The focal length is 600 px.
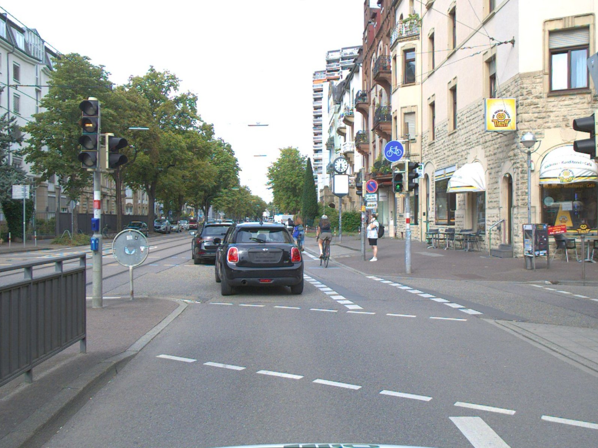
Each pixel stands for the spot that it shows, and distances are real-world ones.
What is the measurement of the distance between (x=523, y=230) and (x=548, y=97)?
424 cm

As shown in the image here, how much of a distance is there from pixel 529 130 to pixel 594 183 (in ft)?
8.46

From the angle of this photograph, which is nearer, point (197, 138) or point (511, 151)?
point (511, 151)

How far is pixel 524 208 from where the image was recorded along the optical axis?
20.0 metres

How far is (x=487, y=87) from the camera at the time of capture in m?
23.5

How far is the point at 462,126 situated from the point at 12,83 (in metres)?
43.5

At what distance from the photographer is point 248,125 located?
49.5 m

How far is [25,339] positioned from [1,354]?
0.47m

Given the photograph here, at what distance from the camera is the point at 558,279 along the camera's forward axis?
48.4 feet

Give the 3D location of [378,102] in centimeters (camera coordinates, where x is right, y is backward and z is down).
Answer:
(643, -4848, -929)

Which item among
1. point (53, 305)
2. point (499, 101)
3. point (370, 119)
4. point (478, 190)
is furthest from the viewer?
point (370, 119)

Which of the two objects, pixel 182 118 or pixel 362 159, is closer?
pixel 362 159

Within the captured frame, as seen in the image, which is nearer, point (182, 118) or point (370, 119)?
point (370, 119)

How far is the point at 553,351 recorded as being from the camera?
284 inches

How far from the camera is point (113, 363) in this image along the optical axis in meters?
5.97

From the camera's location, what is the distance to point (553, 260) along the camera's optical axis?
18932 millimetres

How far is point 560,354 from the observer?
23.3 ft

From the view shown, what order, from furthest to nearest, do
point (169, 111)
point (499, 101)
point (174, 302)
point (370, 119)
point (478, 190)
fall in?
point (169, 111)
point (370, 119)
point (478, 190)
point (499, 101)
point (174, 302)

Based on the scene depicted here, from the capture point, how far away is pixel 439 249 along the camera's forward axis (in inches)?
1012

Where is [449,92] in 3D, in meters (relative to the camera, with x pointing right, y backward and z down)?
(7.13, -28.48, -5.91)

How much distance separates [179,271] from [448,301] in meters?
9.07

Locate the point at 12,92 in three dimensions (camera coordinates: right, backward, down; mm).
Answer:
(-25657, -53950, -11247)

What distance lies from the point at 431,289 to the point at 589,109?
392 inches
